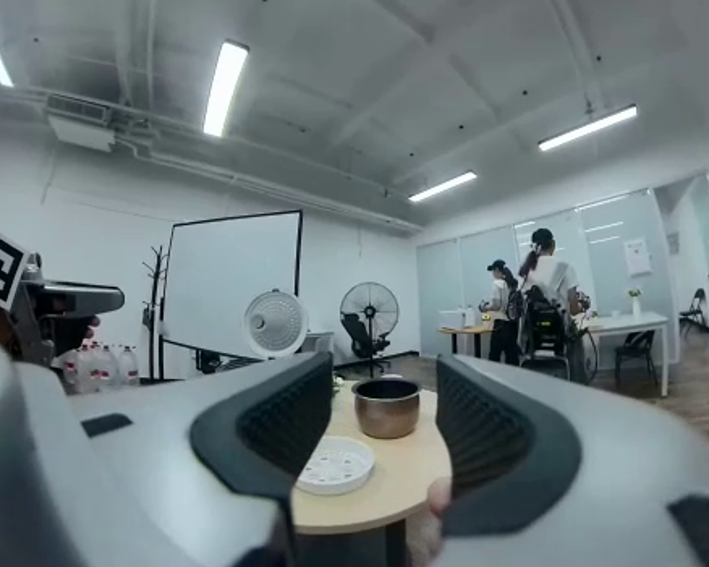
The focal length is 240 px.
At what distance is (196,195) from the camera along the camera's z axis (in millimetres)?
3131

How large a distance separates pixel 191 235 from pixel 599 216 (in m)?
4.70

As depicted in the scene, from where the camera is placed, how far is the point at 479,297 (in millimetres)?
3941

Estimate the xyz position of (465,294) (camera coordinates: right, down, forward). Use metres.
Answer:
(2.005, 0.238, 4.187)

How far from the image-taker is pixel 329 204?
12.489 feet

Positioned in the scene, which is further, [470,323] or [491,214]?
[491,214]

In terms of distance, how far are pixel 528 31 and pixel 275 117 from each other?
3.49 metres

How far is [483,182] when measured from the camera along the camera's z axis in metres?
3.89

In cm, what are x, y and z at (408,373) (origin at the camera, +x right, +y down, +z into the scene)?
(83.4, 145.3, 380.6)

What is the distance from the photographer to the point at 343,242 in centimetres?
449.3

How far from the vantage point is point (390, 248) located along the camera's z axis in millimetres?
5057

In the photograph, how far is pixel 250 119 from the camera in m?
3.06

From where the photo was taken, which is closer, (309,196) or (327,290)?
(309,196)

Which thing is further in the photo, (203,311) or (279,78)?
(279,78)

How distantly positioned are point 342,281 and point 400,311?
4.709ft

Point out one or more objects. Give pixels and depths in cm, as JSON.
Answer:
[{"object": "inner pot", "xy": [387, 407], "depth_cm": 69.8}]

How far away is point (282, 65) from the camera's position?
83.73 inches

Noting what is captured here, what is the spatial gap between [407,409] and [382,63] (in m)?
3.21
